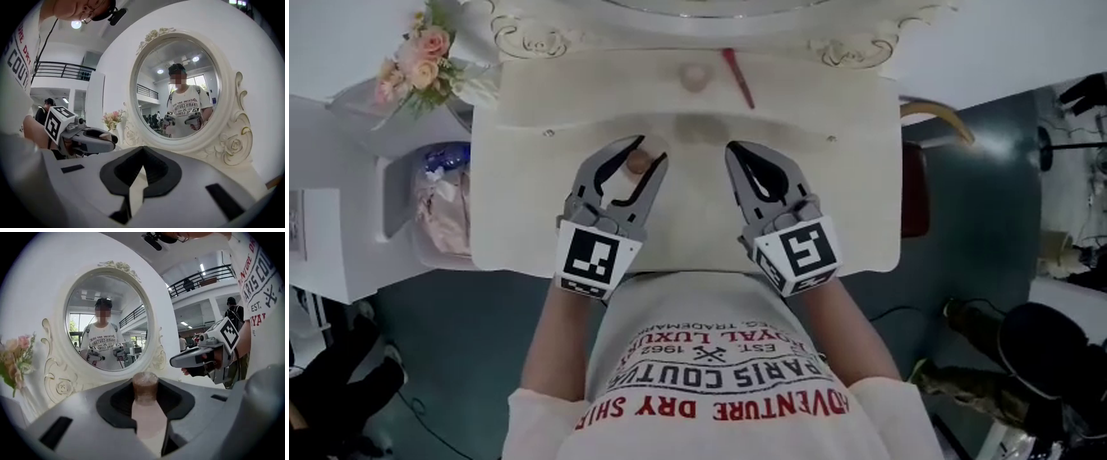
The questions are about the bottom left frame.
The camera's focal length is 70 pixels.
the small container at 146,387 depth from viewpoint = 0.08 metres.
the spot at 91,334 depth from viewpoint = 0.23 metres.
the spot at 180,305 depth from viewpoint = 2.30 metres.
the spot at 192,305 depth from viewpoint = 2.15 metres.
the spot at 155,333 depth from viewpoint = 0.44 metres.
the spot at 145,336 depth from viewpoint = 0.44 metres.
